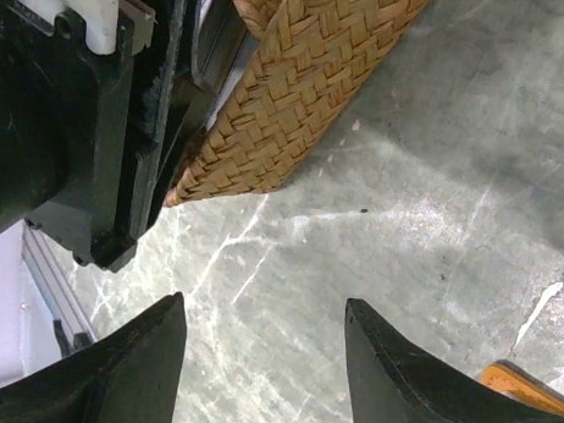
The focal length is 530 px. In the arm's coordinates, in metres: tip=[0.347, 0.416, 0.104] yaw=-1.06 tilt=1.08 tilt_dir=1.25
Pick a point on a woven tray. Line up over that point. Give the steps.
Woven tray: at (329, 4)
Spot straight below the gripper: (446, 267)
Error right in the picture: about -0.009 m
Error up in the picture: about 0.088 m
Picture right, in the arm's axes = (cos(yaw), sin(yaw)) = (cos(-1.06), sin(-1.06)) = (0.489, -0.872)
Picture up, in the arm's axes = (-sin(yaw), cos(yaw)) = (0.872, 0.489)
Move = error right * picture right + error up * picture up = -0.009 * (0.489, -0.872) + 0.088 * (0.872, 0.489) = (0.072, 0.051) m
Target = tip + move = (0.347, 0.416) + (0.072, 0.051) = (0.419, 0.467) m
Length of the move = sqrt(0.072^2 + 0.051^2) = 0.088 m
Lined up to begin with (within 0.02 m)? 0.088 >= 0.02, so no
